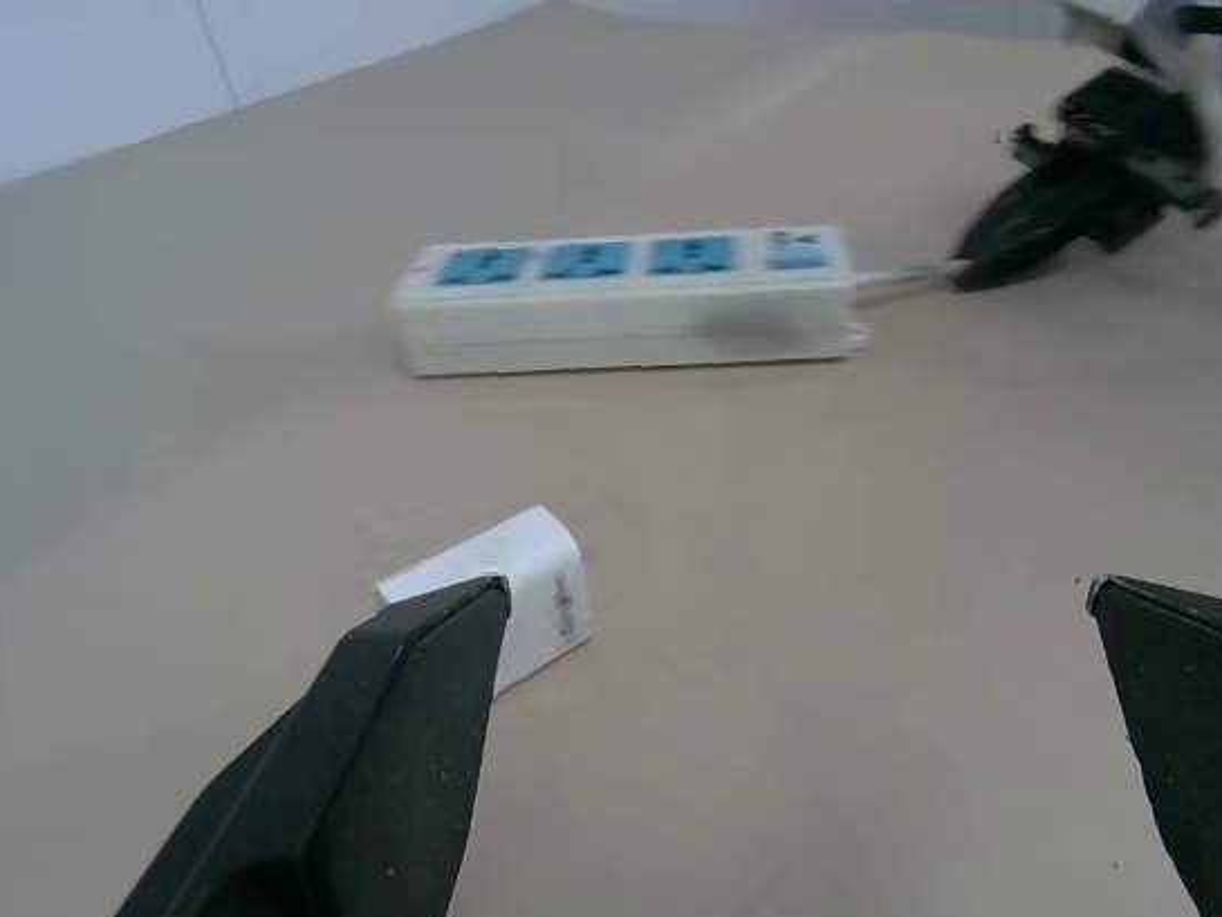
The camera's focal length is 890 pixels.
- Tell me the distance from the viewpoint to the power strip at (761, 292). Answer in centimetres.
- 30.8 cm
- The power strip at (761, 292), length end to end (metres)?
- 0.162 m
